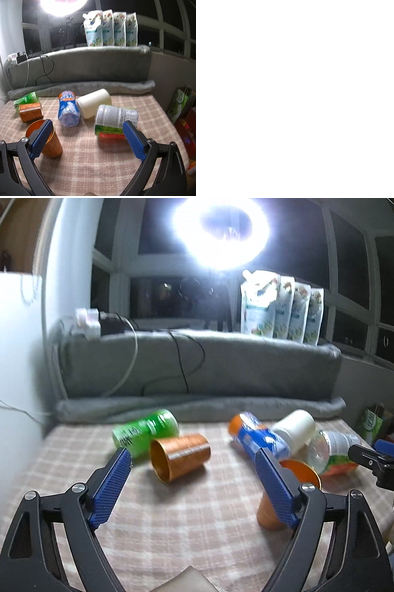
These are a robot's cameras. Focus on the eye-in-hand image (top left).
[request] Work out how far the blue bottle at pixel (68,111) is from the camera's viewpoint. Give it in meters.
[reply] 0.239 m
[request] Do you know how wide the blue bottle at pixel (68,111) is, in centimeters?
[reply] 5.8 cm
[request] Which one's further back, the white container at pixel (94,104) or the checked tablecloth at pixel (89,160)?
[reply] the white container
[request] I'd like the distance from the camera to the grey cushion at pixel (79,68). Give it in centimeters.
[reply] 39.5 cm
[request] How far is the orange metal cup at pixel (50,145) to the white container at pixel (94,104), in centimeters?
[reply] 16.1 cm
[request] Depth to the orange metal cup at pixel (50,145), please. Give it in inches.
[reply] 6.0 in
